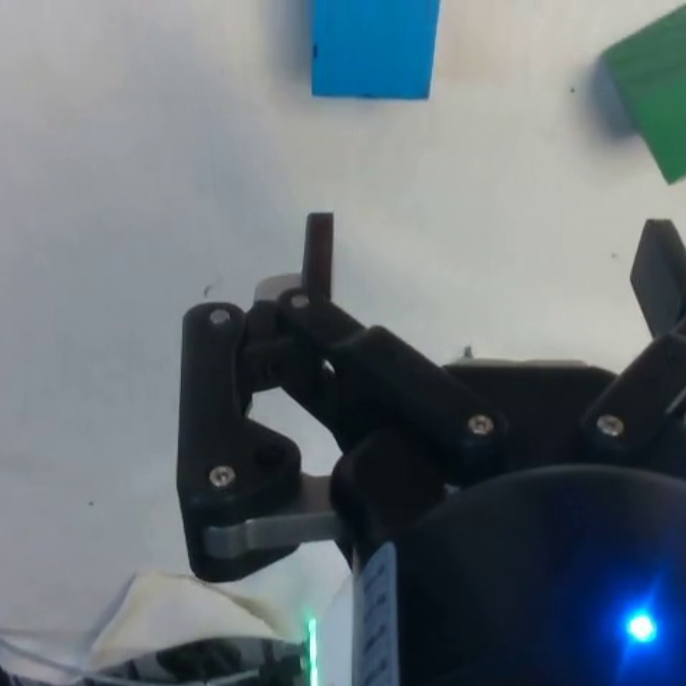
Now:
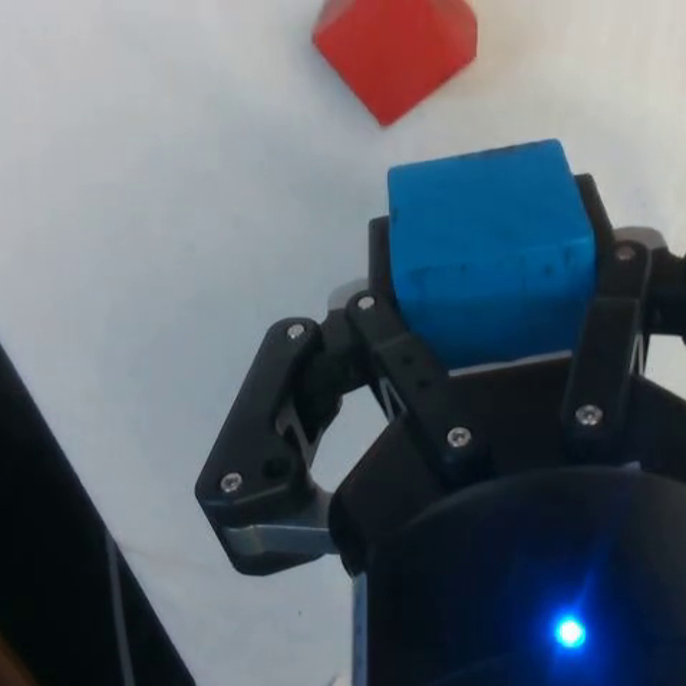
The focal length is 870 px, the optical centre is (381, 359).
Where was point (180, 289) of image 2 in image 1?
out of view
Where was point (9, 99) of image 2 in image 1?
out of view
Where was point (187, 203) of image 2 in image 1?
out of view
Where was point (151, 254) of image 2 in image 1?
out of view
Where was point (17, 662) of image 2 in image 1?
out of view
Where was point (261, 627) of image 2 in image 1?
[47, 525]
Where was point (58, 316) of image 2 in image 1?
out of view
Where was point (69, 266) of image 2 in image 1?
out of view
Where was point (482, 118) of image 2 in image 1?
out of view
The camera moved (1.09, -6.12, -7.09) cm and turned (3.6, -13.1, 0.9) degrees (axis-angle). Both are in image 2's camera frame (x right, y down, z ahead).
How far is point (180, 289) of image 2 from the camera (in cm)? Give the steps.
Same point in image 1: out of view, so can't triangulate
Depth by eye ≈ 51.1 cm
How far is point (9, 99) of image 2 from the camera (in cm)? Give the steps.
Same point in image 1: out of view, so can't triangulate
Depth by eye ≈ 44.7 cm
